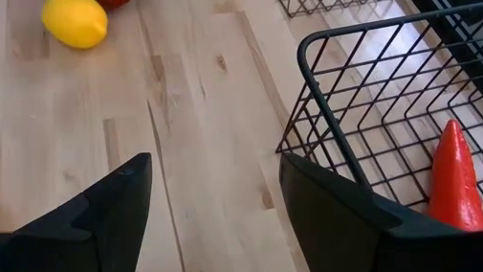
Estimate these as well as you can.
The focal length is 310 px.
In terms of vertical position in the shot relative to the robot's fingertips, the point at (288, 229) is further down.
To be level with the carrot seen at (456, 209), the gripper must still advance 4.3 in.
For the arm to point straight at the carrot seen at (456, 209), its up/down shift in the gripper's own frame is 3.9 in down.
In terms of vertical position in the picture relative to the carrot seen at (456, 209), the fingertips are further up.
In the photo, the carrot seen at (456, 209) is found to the right of the gripper.
